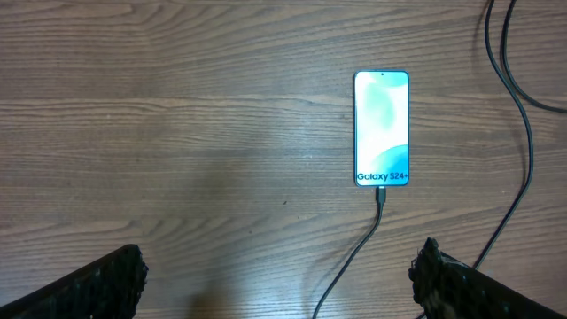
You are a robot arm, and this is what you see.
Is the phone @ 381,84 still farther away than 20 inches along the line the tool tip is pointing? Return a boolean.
False
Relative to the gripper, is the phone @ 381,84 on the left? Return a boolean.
False
